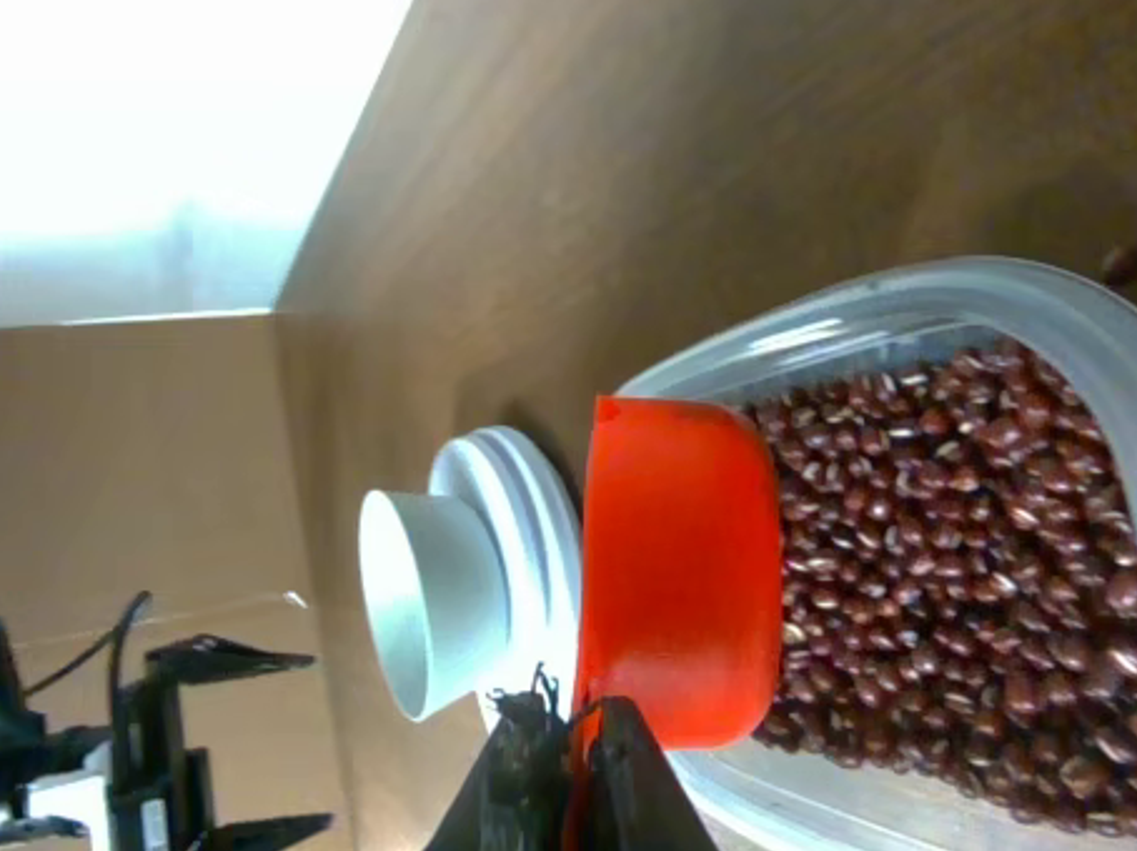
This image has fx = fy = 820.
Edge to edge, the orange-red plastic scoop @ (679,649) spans 1.1 in.
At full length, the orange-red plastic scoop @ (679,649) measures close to 2.0 in.
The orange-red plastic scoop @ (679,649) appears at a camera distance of 4.4 in.
